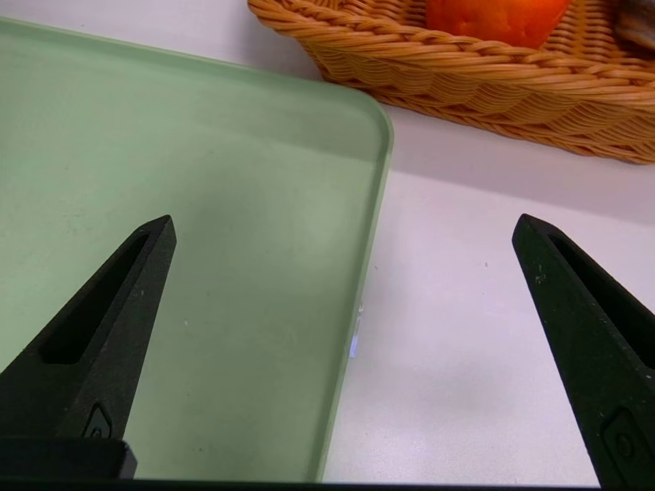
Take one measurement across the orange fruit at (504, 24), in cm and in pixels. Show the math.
Actual size ~ 6.7 cm
Endpoints: (427, 24), (557, 24)
Apparent size = 557 - 427 = 130 px
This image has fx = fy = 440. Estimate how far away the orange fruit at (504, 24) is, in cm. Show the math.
Depth = focal length * actual size / apparent size = 440 * 6.7 / 130 = 22.7 cm
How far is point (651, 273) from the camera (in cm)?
24.9
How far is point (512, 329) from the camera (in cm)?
23.8
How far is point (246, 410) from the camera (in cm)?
22.3
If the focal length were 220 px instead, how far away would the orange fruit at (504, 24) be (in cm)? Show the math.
Depth = focal length * actual size / apparent size = 220 * 6.7 / 130 = 11.3 cm
